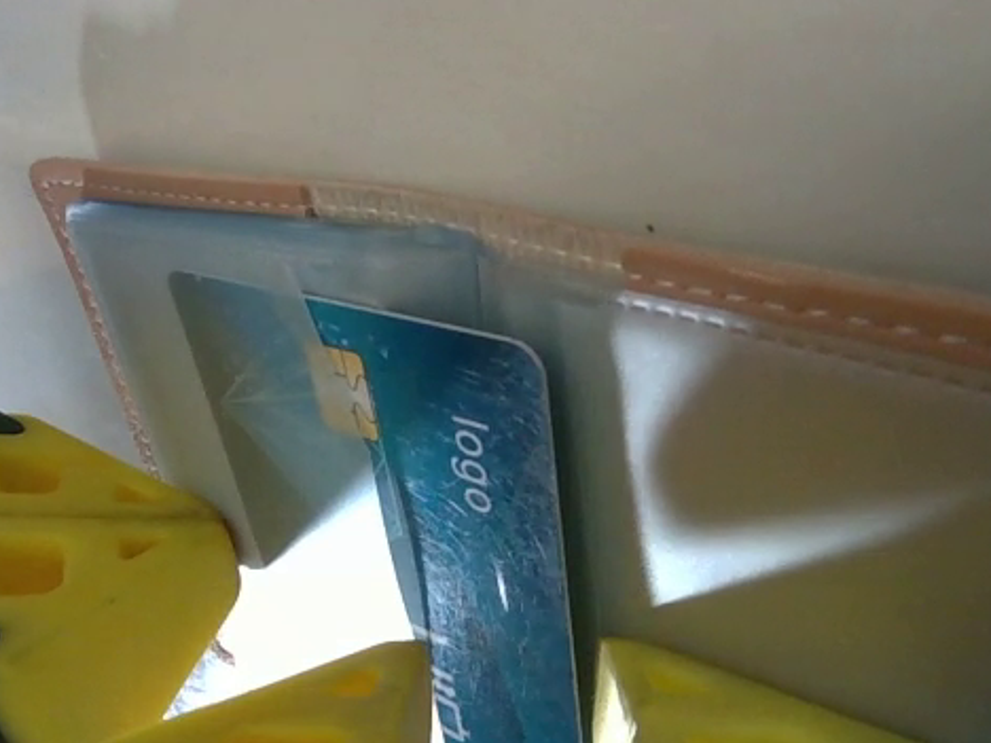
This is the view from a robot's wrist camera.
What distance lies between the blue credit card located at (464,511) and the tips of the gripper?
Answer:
2.1 centimeters
